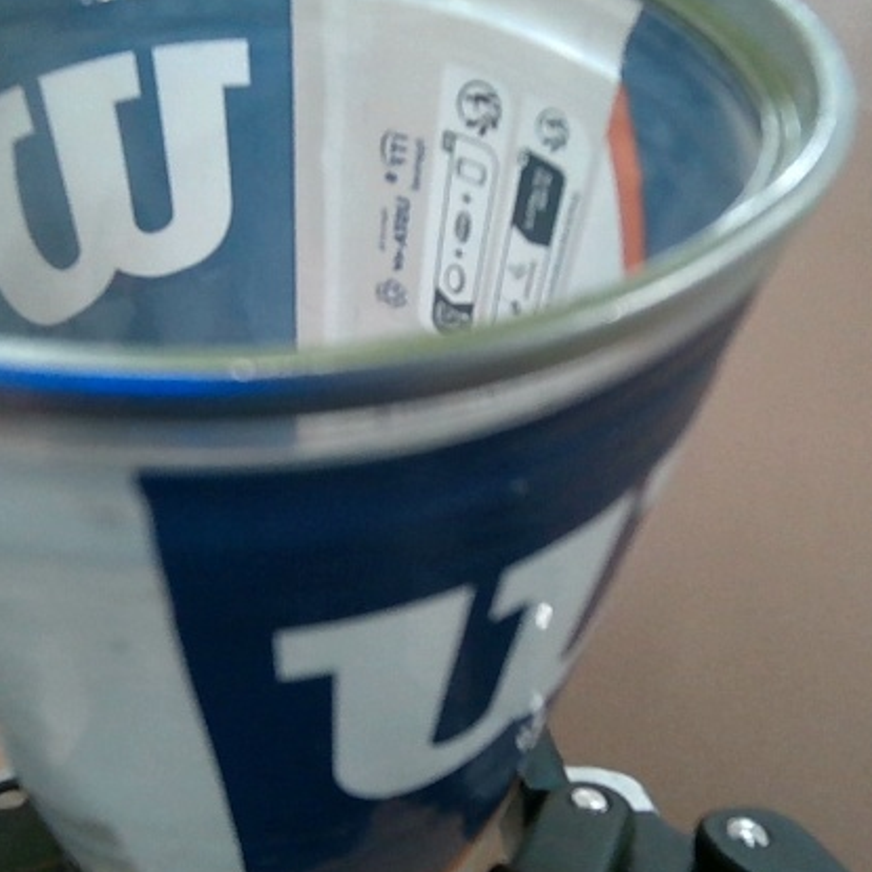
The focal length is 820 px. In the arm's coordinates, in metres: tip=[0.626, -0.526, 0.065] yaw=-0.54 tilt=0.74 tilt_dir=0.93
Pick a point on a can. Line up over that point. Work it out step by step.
Can: pixel (322, 557)
Spot straight below the gripper: (321, 747)
Offset right in the image ~ -0.003 m
Offset up in the image ~ -0.015 m (as if seen from straight overhead; perspective puts the point's pixel above the landing spot)
Image right, in the arm's axes = (cos(yaw), sin(yaw)) = (cos(-0.54), sin(-0.54)) = (0.858, -0.514)
Image up, in the arm's axes = (-sin(yaw), cos(yaw)) = (0.514, 0.858)
Move = offset right * image right + offset up * image up = -0.003 * (0.858, -0.514) + (-0.015) * (0.514, 0.858) = (-0.010, -0.011) m
New position = tip + move = (0.626, -0.526) + (-0.010, -0.011) = (0.616, -0.537) m
Distance to move = sqrt((-0.010)**2 + (-0.011)**2) = 0.015 m
Lined up before moving (within 0.02 m)? 0.015 < 0.02, so yes
